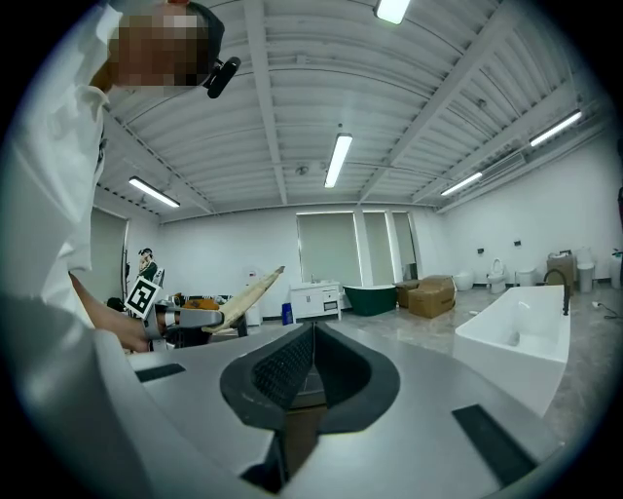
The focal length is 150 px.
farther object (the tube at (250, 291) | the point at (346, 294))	The point at (346, 294).
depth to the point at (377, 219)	390 centimeters.
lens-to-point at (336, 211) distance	378 centimeters.
